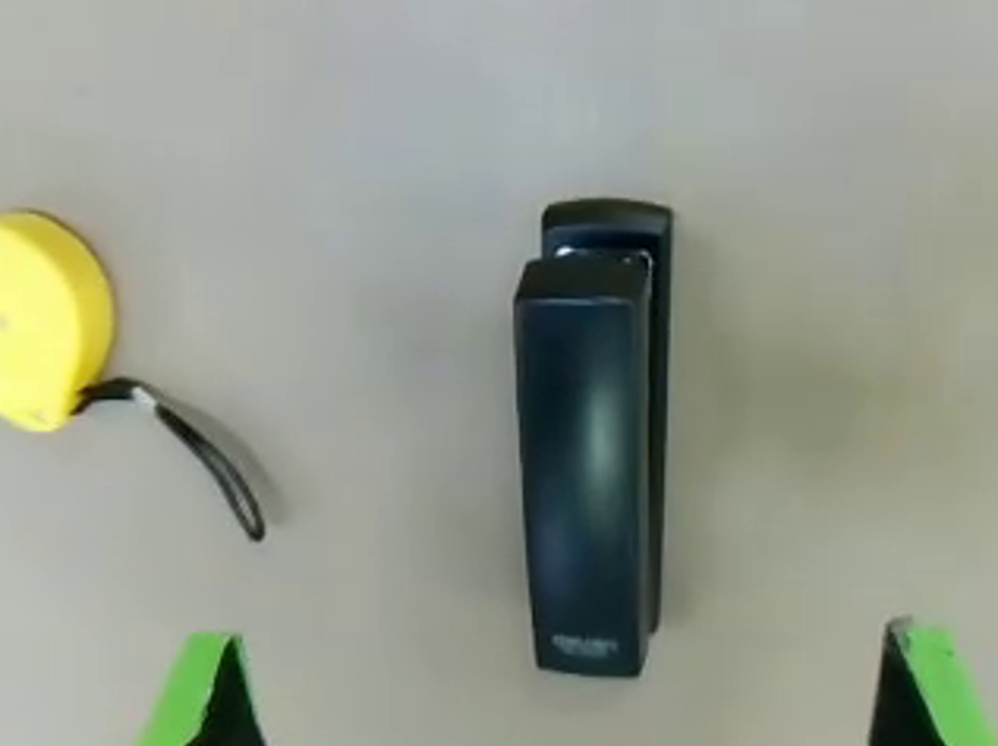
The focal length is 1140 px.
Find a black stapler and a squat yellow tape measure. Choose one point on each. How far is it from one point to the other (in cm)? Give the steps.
Black stapler: at (593, 439), depth ≈ 24.9 cm
Squat yellow tape measure: at (17, 325), depth ≈ 30.5 cm
Offset across the image ≈ 16.4 cm
Depth offset = 30.5 - 24.9 = 5.6 cm
Total distance = √(offset across the image² + depth offset²) = √(16.4² + 5.6²) = 17.3 cm
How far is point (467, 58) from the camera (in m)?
0.28
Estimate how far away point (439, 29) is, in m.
0.28
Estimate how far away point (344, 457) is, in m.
0.32
